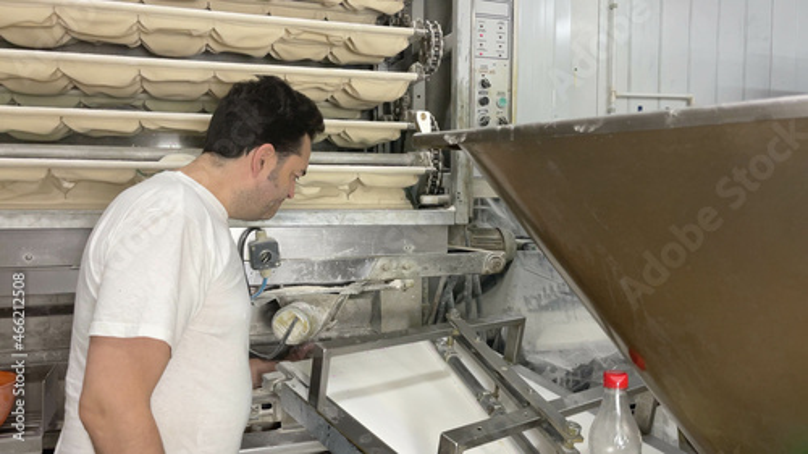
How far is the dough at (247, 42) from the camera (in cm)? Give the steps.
Opposite edges: (211, 30), (281, 38)
True size ≈ 20.0 cm
Apparent size = √((281 - 211)² + (38 - 30)²) = 70 px
Focal length ≈ 550 px
Distance from the camera = focal length · true size / apparent size = 550 · 20.0 / 70 = 157.1 cm
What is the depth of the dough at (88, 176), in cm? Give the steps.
Opposite edges: (52, 175), (135, 176)
True size ≈ 22.0 cm
Apparent size = √((135 - 52)² + (176 - 175)²) = 83 px
Distance from the camera = focal length · true size / apparent size = 550 · 22.0 / 83 = 145.8 cm
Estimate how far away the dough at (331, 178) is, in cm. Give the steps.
Opposite edges: (301, 176), (357, 176)
True size ≈ 16.7 cm
Apparent size = 357 - 301 = 56 px
Distance from the camera = focal length · true size / apparent size = 550 · 16.7 / 56 = 164.0 cm
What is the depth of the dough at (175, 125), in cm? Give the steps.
Opposite edges: (140, 122), (209, 122)
True size ≈ 19.4 cm
Apparent size = 209 - 140 = 69 px
Distance from the camera = focal length · true size / apparent size = 550 · 19.4 / 69 = 154.6 cm
